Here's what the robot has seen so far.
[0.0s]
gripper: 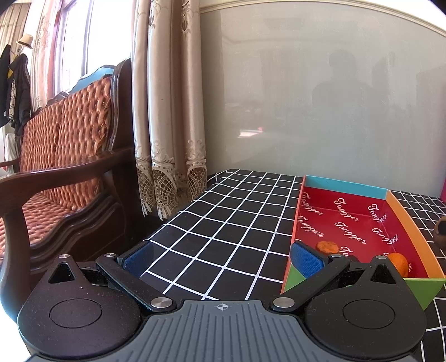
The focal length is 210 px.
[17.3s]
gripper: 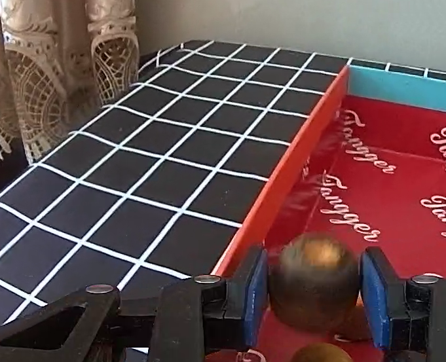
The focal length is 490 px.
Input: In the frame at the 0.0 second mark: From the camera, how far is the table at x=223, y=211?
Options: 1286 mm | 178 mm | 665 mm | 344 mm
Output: 344 mm
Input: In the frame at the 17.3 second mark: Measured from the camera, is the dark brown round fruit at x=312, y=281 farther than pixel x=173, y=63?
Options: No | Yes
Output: No
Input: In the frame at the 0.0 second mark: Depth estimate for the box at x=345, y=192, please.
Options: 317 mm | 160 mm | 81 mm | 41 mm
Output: 317 mm
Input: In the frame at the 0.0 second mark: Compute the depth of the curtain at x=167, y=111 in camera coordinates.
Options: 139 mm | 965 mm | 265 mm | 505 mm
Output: 505 mm
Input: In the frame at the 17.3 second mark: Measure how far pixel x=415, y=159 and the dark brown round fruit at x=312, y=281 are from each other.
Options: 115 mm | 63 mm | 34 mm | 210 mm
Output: 210 mm
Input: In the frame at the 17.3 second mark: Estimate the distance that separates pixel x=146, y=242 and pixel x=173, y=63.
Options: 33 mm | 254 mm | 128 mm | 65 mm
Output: 254 mm
